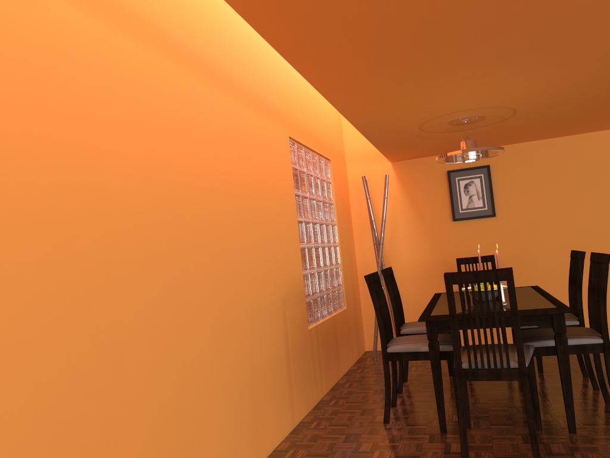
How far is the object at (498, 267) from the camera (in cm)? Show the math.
Edge pixels: (496, 244), (506, 305)
Real size ≈ 33.0 cm
Apparent size = √((506 − 496)² + (305 − 244)²) = 62 px
Focal length ≈ 530 px
Distance from the camera = focal length × real size / apparent size = 530 × 33.0 / 62 = 282.1 cm
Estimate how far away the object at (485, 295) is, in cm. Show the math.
Edge pixels: (454, 291), (507, 299)
Real size ≈ 31.3 cm
Apparent size = √((507 − 454)² + (299 − 291)²) = 54 px
Distance from the camera = focal length × real size / apparent size = 530 × 31.3 / 54 = 307.2 cm
